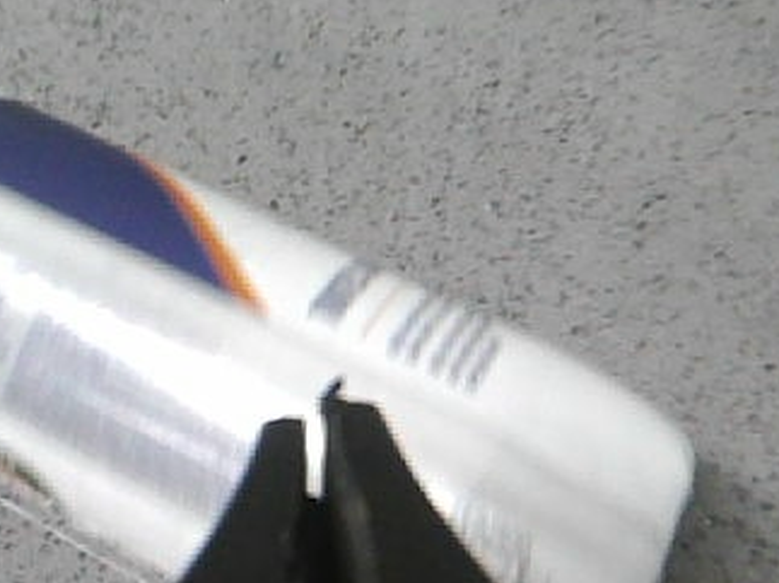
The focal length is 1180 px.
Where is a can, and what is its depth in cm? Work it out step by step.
Location: (85, 321)
Edges: (78, 533), (232, 201)
Apparent size = √((232 - 78)² + (533 - 201)²) = 366 px
Physical size ≈ 6.0 cm
Distance from the camera = focal length × physical size / apparent size = 1180 × 6.0 / 366 = 19.3 cm
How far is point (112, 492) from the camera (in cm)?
18.3
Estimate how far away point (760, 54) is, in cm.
32.4
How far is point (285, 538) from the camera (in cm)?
8.8
